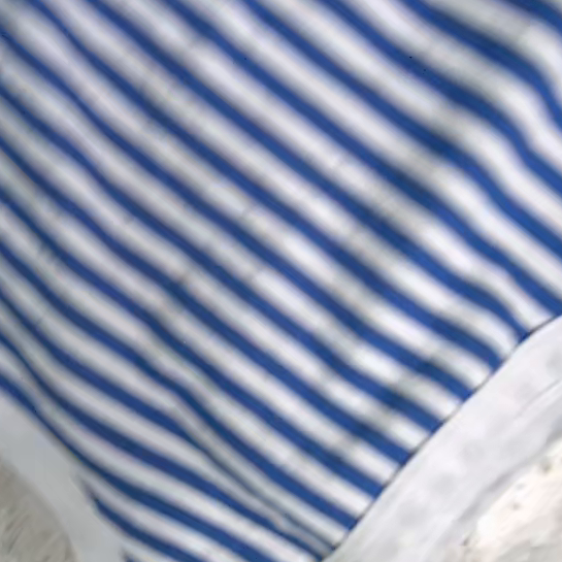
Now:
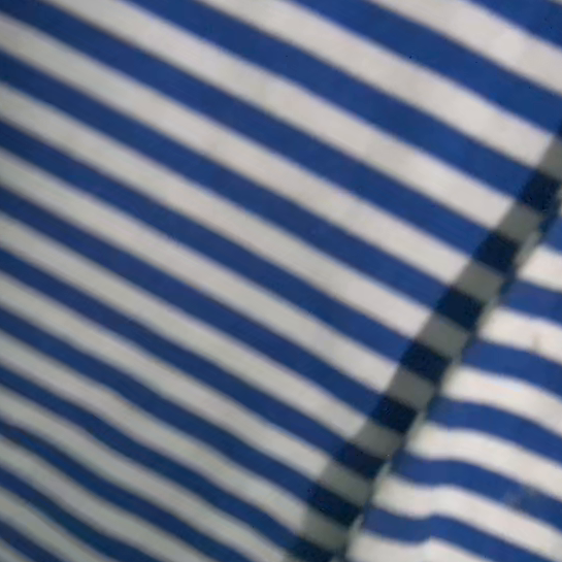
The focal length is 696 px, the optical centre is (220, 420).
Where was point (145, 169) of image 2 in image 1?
out of view
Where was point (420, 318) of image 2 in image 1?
out of view
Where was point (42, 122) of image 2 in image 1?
out of view
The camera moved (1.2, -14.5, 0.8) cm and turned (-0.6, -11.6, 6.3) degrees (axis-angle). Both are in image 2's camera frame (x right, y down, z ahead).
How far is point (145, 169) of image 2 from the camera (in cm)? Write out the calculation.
In image 1: out of view, so can't triangulate
Estimated depth ≈ 11.7 cm
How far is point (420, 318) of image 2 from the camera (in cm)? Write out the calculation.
In image 1: out of view, so can't triangulate
Estimated depth ≈ 11.2 cm
